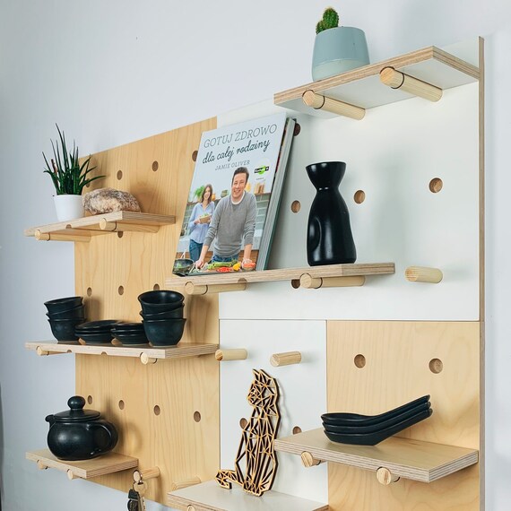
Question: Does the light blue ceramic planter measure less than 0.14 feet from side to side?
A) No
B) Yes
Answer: A

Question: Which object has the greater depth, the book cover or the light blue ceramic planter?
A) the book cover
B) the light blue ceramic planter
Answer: A

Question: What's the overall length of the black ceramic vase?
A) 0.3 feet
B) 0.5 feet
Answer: B

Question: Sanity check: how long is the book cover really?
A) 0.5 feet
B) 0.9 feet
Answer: B

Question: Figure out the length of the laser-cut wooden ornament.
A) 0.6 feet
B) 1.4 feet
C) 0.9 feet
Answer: A

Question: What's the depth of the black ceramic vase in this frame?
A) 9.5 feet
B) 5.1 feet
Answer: B

